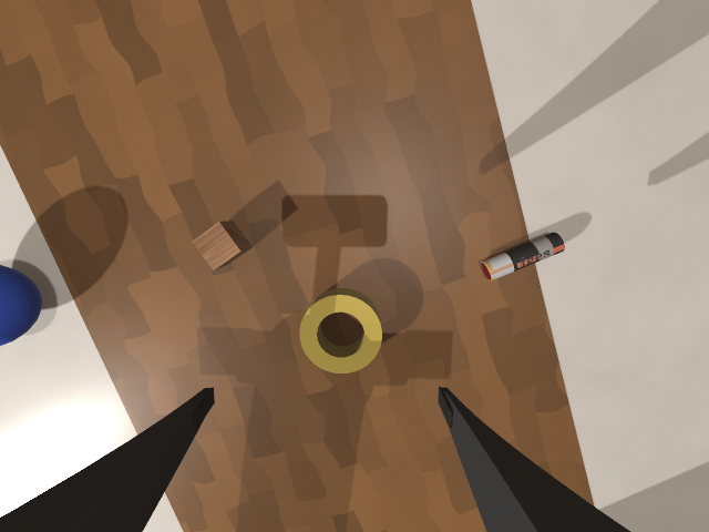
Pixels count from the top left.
[INFO] farther target (the block at (222, 244), the point at (604, 448)): the point at (604, 448)
[INFO] the battery at (523, 256) depth estimate: 212 millimetres
[INFO] the battery at (523, 256) / the point at (536, 16) distance: 148 millimetres
[INFO] farther from viewpoint the point at (609, 50) vs the point at (27, 264): the point at (27, 264)
